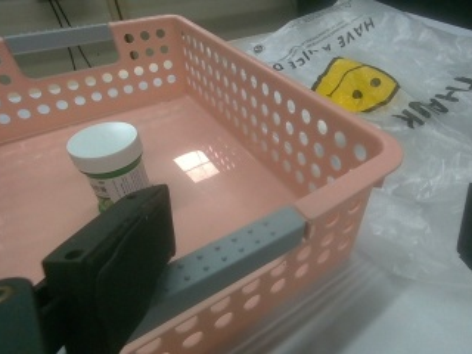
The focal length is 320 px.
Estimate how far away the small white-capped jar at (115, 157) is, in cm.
18.4
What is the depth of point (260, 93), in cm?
23.0
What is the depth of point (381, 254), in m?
0.20
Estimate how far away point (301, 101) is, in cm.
19.3
